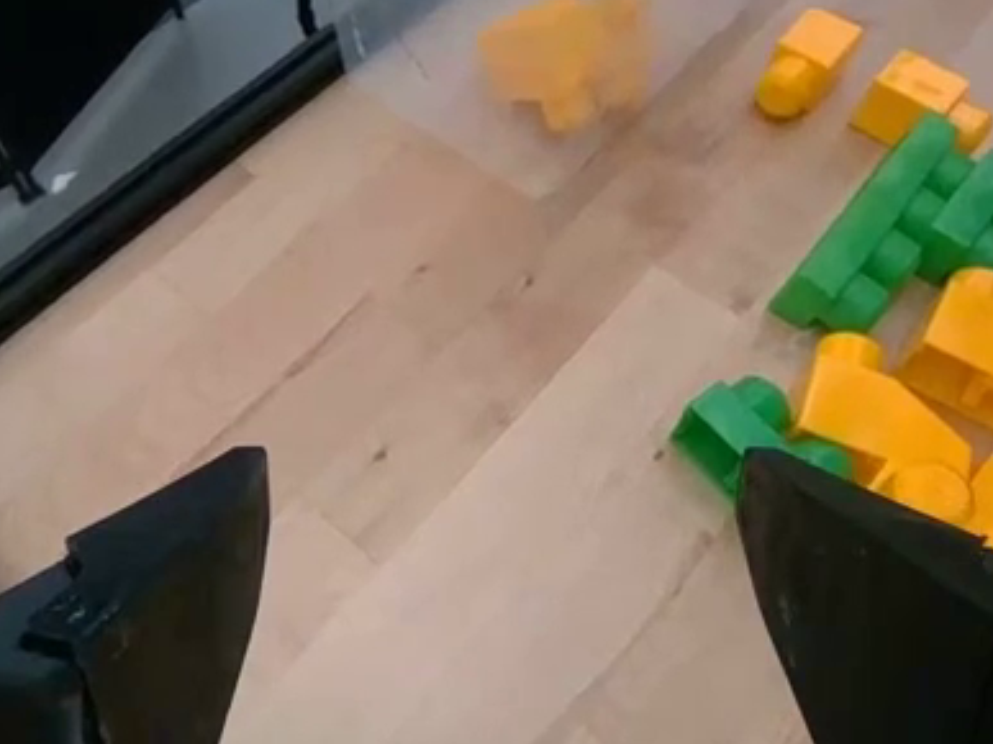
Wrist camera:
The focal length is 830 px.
Let me know the length of the yellow block at (x=819, y=39). Answer: Estimated 6.1 cm.
Estimate the yellow block at (x=819, y=39)'s real width, not how big it looks in the image. Answer: Approximately 3.4 cm.
Give me the depth of the green block at (x=860, y=262). Answer: Roughly 35.8 cm from the viewpoint.
Determine the distance from the green block at (x=860, y=262) to the yellow block at (x=819, y=39). Answer: The distance is about 14.2 cm.
